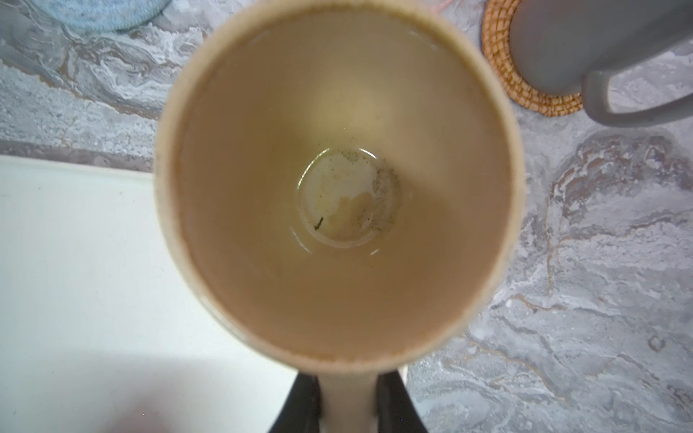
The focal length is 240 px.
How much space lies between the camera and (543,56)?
15.9 cm

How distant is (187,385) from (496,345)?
219 mm

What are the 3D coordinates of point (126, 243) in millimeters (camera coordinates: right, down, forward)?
(-146, 20, 159)

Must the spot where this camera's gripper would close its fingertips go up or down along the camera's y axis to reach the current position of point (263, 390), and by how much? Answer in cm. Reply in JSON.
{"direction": "down", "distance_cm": 6.3}

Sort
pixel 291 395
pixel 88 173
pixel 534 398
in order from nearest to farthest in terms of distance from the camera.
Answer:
pixel 291 395, pixel 88 173, pixel 534 398

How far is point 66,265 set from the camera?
0.515 ft

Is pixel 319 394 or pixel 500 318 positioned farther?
pixel 500 318

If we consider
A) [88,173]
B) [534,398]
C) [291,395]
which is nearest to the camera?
[291,395]

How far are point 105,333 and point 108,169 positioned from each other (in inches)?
3.91

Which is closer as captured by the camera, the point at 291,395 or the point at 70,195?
the point at 291,395

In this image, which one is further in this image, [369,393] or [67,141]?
[67,141]

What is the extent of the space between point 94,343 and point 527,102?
337 millimetres

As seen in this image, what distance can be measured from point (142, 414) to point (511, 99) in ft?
1.084

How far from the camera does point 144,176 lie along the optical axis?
0.156m

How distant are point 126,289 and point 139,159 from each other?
0.266 ft

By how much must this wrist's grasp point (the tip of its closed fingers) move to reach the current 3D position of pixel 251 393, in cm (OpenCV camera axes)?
(-6.5, 6.5, 7.0)

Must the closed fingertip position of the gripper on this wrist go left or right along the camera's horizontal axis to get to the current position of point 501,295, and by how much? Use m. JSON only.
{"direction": "right", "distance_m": 0.115}

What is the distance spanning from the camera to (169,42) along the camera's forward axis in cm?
16.5

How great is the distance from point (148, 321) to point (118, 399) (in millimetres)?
50

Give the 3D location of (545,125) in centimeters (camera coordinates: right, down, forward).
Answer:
(15.1, -6.1, 18.6)

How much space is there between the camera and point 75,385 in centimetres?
15.7

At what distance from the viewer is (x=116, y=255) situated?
15.9 cm

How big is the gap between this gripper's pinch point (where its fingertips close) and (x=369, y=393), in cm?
3.1

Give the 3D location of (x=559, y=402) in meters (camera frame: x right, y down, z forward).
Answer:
(0.160, 0.136, 0.184)

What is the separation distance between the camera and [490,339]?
0.592 ft

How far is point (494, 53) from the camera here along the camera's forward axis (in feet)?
0.589

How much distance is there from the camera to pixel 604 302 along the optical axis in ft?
0.614
